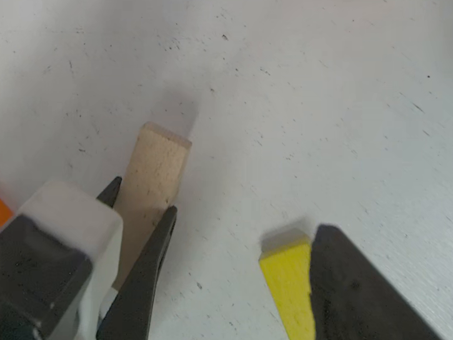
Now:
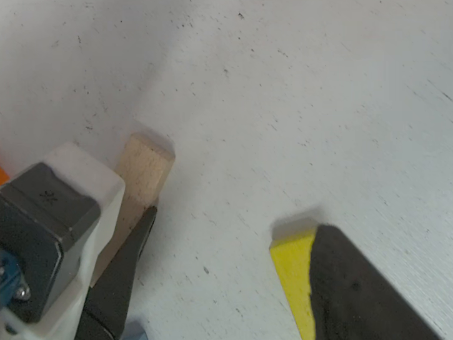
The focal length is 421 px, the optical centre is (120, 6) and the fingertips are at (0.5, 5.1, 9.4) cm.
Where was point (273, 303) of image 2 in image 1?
[264, 315]
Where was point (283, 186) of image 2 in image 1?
[271, 199]
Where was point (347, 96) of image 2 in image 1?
[326, 110]
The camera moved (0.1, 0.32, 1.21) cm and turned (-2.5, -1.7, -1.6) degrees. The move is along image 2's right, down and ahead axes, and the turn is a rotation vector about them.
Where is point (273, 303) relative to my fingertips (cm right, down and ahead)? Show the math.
In image 1: (264, 315)
Lens distortion: small
With the camera's turn undone = (264, 315) rotated by (2.5, 1.7, 1.6) degrees = (265, 294)
Parallax in y = 294 − 303 = -9 px, too small to triangulate
Depth by eye ≈ 21.9 cm
Right of the camera ≈ 7.9 cm
Down from the camera ≈ 14.4 cm
Offset = (right, down, depth) − fingertips = (7.9, 14.4, 21.9) − (0.5, 5.1, 9.4) = (7.4, 9.3, 12.5) cm
Would the fingertips close on that exact spot? no
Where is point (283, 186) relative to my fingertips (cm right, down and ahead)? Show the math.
In image 1: (271, 199)
Lens distortion: small
With the camera's turn undone = (271, 199) rotated by (2.5, 1.7, 1.6) degrees = (277, 183)
Parallax in x = 277 − 283 = -6 px, too small to triangulate
Depth by eye ≈ 22.5 cm
Right of the camera ≈ 8.7 cm
Down from the camera ≈ 9.0 cm
Offset = (right, down, depth) − fingertips = (8.7, 9.0, 22.5) − (0.5, 5.1, 9.4) = (8.2, 3.9, 13.1) cm
Would the fingertips close on that exact spot? no
